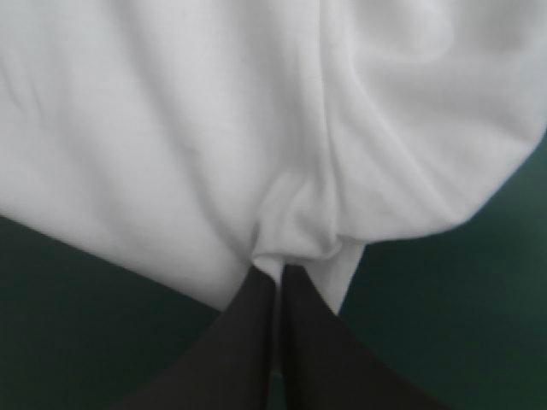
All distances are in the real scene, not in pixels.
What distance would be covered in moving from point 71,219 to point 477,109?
125mm

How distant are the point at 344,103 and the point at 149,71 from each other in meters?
0.057

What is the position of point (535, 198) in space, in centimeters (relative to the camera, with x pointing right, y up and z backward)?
(6.9, -0.4, -11.2)

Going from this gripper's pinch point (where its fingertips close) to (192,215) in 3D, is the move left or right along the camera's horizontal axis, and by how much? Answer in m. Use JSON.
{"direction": "left", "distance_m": 0.026}

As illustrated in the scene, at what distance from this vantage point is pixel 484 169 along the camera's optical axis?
11.2cm

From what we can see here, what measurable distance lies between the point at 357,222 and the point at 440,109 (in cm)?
3.7

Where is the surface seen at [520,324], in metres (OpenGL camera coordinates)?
(0.070, -0.040, -0.121)

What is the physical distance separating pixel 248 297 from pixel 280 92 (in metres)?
0.057

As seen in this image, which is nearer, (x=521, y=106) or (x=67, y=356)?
(x=521, y=106)

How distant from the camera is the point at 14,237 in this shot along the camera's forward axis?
15.1cm

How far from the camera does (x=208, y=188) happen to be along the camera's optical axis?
12.7 cm

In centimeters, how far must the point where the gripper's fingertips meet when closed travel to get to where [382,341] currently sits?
3.8

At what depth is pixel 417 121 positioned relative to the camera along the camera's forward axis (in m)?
0.114

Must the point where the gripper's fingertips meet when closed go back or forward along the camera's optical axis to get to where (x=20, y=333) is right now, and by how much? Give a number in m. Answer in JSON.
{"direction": "forward", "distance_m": 0.042}

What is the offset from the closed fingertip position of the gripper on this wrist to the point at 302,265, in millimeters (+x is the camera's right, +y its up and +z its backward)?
(8, 8, -3)

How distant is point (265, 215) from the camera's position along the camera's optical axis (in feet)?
0.404

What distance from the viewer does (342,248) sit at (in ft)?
0.412

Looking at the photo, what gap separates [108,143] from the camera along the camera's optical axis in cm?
13.0

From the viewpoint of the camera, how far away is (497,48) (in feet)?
0.349

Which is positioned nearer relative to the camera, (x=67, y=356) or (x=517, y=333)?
(x=517, y=333)

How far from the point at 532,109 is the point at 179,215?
0.330ft

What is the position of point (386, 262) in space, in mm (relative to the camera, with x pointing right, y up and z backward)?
(34, -23, -127)

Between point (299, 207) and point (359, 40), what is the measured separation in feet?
0.158

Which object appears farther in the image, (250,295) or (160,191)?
(160,191)

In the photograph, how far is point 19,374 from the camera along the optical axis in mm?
170
